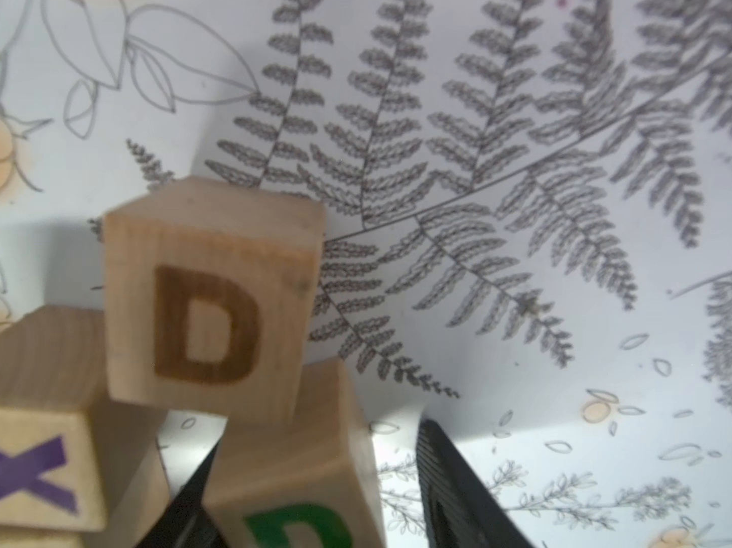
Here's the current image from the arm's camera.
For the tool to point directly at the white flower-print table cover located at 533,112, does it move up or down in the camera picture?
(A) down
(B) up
B
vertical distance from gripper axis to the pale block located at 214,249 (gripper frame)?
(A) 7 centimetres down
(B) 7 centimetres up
B
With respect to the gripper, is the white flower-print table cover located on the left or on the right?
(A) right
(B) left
A
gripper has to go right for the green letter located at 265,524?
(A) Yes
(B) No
B
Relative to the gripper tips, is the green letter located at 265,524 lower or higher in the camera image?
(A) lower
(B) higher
A
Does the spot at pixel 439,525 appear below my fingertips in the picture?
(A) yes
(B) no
A
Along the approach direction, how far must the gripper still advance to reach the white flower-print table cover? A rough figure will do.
1 centimetre
